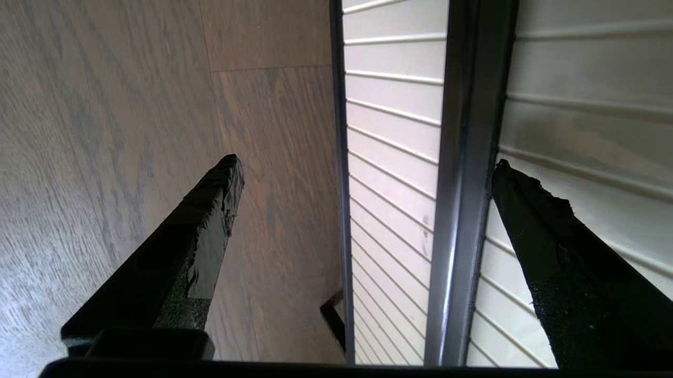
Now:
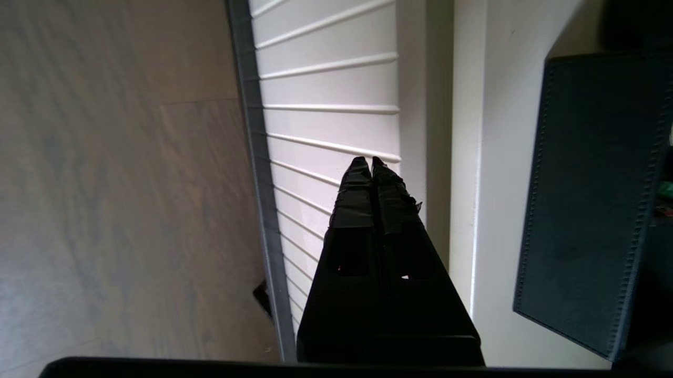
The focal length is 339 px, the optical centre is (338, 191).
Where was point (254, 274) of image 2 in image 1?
[323, 288]
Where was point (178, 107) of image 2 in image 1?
[244, 76]
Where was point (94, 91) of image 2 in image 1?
[136, 51]
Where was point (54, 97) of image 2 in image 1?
[84, 58]
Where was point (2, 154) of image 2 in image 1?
[23, 134]
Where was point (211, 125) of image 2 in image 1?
[285, 101]
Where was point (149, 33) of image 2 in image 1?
out of view
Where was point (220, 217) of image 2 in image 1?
[288, 220]
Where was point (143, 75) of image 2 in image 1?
[201, 29]
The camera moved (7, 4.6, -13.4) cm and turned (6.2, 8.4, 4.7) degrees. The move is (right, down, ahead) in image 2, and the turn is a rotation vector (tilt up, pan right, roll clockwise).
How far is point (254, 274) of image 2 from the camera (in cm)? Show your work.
Same point in image 1: (323, 288)
Lens distortion: small
Corrected for the turn = (323, 288) rotated by (-6.2, -8.4, -4.7) degrees = (281, 334)
Shift in y = 334 - 274 = 60 px
Pixels from centre = 334 - 191 = 143 px
Depth = (focal length * move down - pixels from centre * move ahead) / shift = (339 * 4.6 - 143 * (-13.4)) / 60 = (1559.4 - (-1916.2)) / 60 = 3475.6 / 60 = 57.9 cm
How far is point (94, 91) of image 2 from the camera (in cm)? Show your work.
Same point in image 1: (136, 51)
Lens distortion: small
Corrected for the turn = (136, 51) rotated by (-6.2, -8.4, -4.7) degrees = (61, 100)
Shift in x = 61 - 94 = -33 px
Pixels from centre = 61 - 338 = -277 px
Depth = (focal length * move right - pixels from centre * move ahead) / shift = (339 * 7 - (-277) * (-13.4)) / (-33) = (2373 - 3711.8) / (-33) = -1338.8 / (-33) = 40.6 cm
